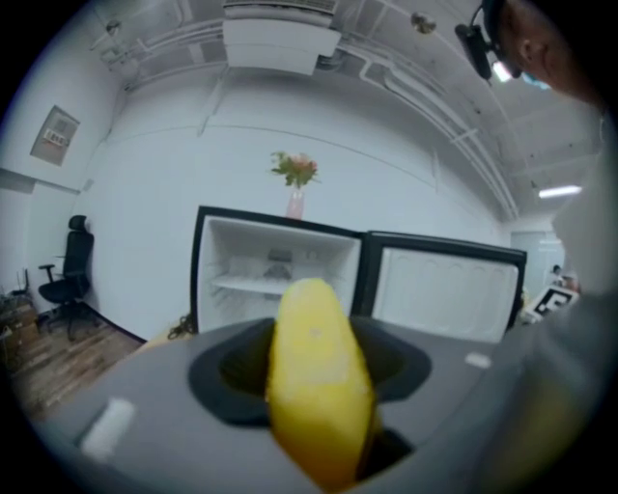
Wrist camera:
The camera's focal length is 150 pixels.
Operator: The spot at pixel [312, 300] is it farther from camera than the spot at pixel [296, 157]?
Robot: no
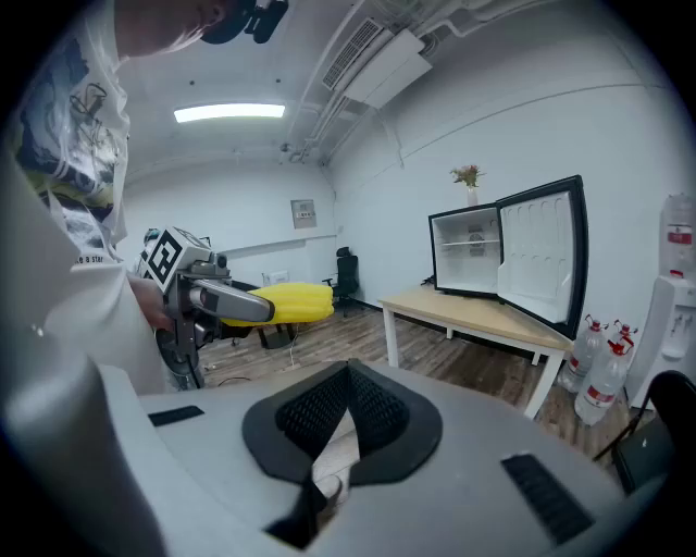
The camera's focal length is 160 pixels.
Operator: The spot at pixel [294, 280] is it farther from camera than the spot at pixel [399, 258]?
Robot: yes
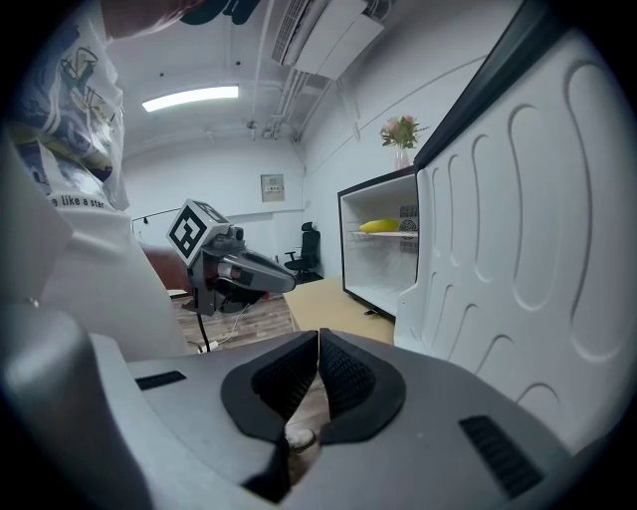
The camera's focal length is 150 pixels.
Operator: The spot at pixel [260, 271] is it farther from camera than the spot at pixel [260, 133]?
Robot: no
